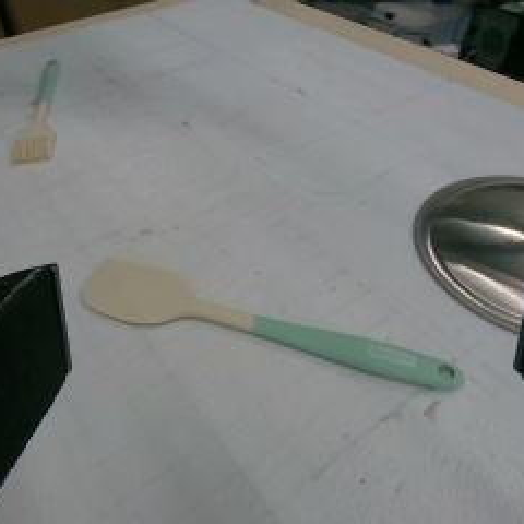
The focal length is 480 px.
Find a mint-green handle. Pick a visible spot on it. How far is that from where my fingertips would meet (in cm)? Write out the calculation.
Where the fingertips would meet: pixel (277, 288), depth ≈ 11.2 cm
Mint-green handle: pixel (380, 359), depth ≈ 23.1 cm
Ahead = object depth − fingertip depth = 23.1 − 11.2 = 11.9 cm
Right of the fingertips ≈ 6.0 cm
Down from the fingertips ≈ 4.1 cm
Straight-line distance = √(ahead² + right² + down²) = √(11.9² + 6.0² + 4.1²) = 13.9 cm
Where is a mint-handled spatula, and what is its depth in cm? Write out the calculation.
Position in the image: (138, 293)
Edges: (88, 283), (448, 363)
Size in the image = √((448 − 88)² + (363 − 283)²) = 369 px
True size ≈ 20.2 cm
Distance = focal length × true size / size in the image = 480 × 20.2 / 369 = 26.3 cm
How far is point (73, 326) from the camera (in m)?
0.26
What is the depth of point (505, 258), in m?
0.28
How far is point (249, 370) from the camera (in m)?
0.24
